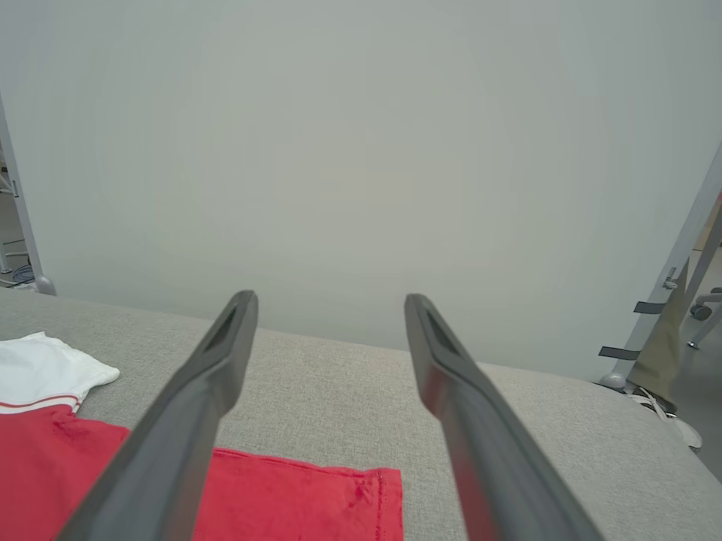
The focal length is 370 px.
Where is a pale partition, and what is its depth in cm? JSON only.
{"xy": [363, 150], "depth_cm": 57.9}
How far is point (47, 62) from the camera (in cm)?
62.9
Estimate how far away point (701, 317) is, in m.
1.31
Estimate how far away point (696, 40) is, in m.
0.43
